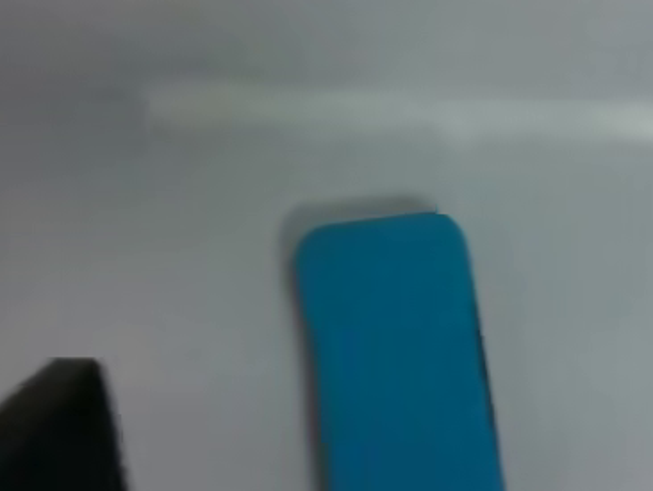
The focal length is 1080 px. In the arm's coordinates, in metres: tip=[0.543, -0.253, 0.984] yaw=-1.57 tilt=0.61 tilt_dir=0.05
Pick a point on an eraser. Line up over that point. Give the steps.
Eraser: pixel (400, 409)
Going straight down, the gripper lands at: (449, 433)
Offset right in the picture ≈ -0.014 m
Offset up in the picture ≈ 0.007 m
Picture right, in the arm's axes = (cos(yaw), sin(yaw)) = (cos(-1.57), sin(-1.57)) = (0.001, -1.000)
Picture up, in the arm's axes = (-sin(yaw), cos(yaw)) = (1.000, 0.001)
Move = offset right × picture right + offset up × picture up = -0.014 × (0.001, -1.000) + 0.007 × (1.000, 0.001) = (0.007, 0.014) m
Target = tip + move = (0.543, -0.253) + (0.007, 0.014) = (0.550, -0.239) m
Distance to move = √(0.007² + 0.014²) = 0.016 m
Lined up to begin with (within 0.02 m)? 0.016 < 0.02, so yes
